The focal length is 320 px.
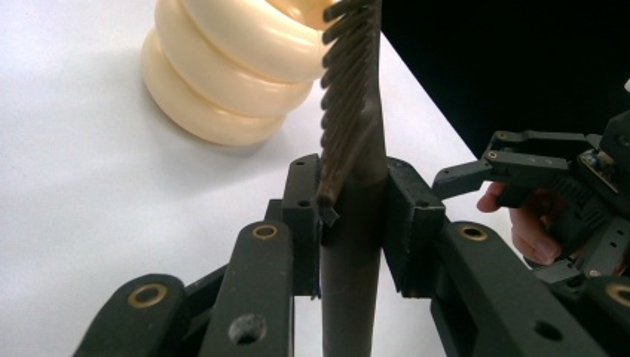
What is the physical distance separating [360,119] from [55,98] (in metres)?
0.176

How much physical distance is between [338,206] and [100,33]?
21.4 centimetres

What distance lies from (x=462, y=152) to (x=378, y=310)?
33.7 cm

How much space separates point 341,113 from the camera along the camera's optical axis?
0.265 ft

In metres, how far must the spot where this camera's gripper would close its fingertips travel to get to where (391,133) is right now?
0.287

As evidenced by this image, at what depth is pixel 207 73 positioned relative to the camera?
17.0 centimetres

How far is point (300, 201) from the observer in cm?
8.2

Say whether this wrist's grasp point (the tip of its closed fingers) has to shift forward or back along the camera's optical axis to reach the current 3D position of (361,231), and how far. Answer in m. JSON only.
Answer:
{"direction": "back", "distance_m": 0.021}

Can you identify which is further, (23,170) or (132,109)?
(132,109)

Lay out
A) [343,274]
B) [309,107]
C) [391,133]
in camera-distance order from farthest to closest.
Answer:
[391,133]
[309,107]
[343,274]

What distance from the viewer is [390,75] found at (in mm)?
467

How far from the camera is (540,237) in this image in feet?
0.726

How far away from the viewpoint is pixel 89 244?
0.485ft

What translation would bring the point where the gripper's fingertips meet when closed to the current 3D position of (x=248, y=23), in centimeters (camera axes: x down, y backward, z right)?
(-7.4, -3.8, -4.1)

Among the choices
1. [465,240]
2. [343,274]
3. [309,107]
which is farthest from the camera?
[309,107]

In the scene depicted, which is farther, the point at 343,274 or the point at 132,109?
the point at 132,109

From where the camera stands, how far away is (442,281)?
0.076 meters

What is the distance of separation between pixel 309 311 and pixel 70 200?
0.142m

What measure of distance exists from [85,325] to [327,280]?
110 mm

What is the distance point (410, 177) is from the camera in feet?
0.294

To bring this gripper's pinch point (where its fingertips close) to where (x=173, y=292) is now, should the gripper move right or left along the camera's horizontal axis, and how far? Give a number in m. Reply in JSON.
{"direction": "left", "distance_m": 0.035}

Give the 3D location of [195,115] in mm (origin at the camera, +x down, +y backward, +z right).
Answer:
(-38, -192, -71)

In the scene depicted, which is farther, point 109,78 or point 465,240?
point 109,78

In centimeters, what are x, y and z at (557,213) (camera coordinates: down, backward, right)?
(2.4, -22.2, 16.9)

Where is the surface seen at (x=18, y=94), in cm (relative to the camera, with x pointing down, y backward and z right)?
(-4.2, -16.1, -14.9)

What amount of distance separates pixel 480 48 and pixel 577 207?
2.863 ft

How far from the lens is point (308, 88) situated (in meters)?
0.208
